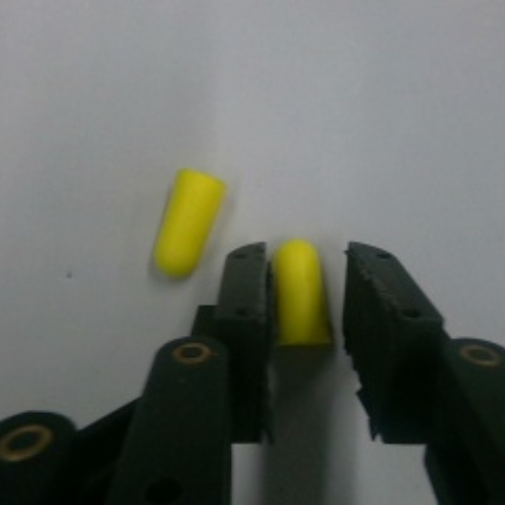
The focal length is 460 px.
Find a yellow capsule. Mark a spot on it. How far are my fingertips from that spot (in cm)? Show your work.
Where the fingertips would meet: pixel (306, 283), depth ≈ 11.4 cm
Yellow capsule: pixel (196, 194), depth ≈ 10.8 cm
Forward = object depth − fingertip depth = 10.8 − 11.4 = -0.6 cm
Right of the fingertips ≈ -2.6 cm
Down from the fingertips ≈ -2.1 cm
Total distance = √(forward² + right² + down²) = √((-0.6)² + (-2.6)² + (-2.1)²) = 3.4 cm
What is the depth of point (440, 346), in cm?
7.1
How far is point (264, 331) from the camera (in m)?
0.072
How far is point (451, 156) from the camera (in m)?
0.126
